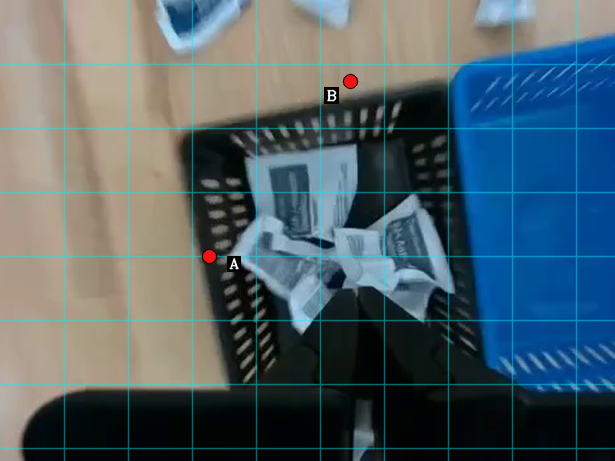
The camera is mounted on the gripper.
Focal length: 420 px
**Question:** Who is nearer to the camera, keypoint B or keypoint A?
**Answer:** keypoint A

